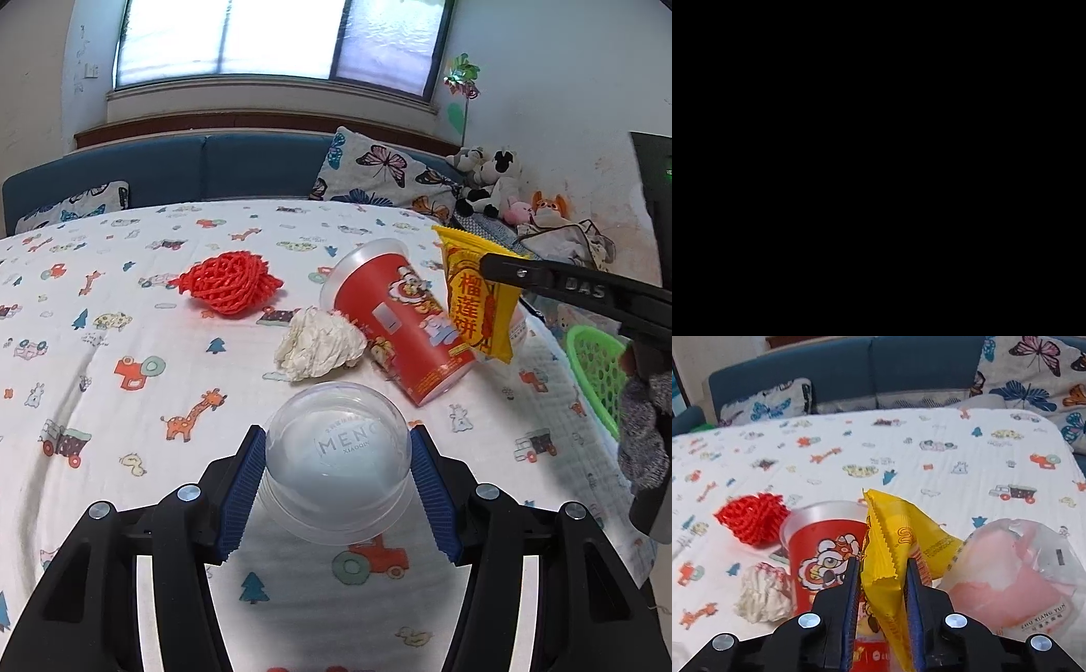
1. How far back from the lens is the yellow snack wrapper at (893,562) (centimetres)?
11.9 cm
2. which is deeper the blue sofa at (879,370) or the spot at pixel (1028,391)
the blue sofa at (879,370)
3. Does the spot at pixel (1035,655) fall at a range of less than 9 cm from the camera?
yes
